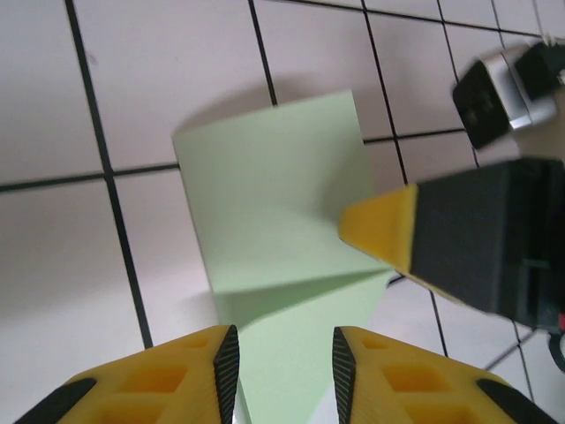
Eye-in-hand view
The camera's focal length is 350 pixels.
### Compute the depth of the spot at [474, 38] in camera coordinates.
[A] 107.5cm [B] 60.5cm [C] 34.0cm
C

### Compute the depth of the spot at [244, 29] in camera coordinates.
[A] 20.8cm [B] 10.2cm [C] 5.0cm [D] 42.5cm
A

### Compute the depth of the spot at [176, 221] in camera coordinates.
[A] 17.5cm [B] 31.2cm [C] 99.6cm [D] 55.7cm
A

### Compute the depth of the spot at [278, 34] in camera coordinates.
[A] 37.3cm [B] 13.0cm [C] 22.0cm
C

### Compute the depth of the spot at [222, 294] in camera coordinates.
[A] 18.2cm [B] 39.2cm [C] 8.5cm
A

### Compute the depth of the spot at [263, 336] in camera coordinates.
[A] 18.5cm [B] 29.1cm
A

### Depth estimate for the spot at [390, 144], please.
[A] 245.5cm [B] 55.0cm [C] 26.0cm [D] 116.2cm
C

